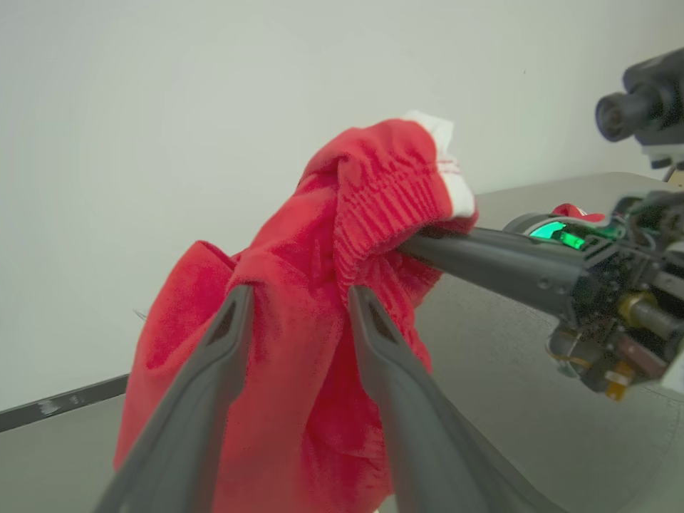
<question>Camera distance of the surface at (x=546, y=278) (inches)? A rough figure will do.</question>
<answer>5</answer>
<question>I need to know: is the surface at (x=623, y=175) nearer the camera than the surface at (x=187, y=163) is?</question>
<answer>No</answer>
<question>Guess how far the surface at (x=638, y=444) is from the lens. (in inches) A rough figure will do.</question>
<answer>16</answer>
